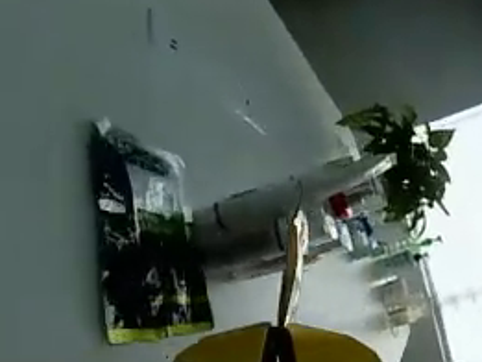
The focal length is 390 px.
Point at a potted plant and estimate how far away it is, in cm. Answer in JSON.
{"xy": [414, 181], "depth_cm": 105.8}
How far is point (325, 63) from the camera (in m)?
2.832
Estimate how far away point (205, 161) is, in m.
0.410
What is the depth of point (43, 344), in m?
0.157
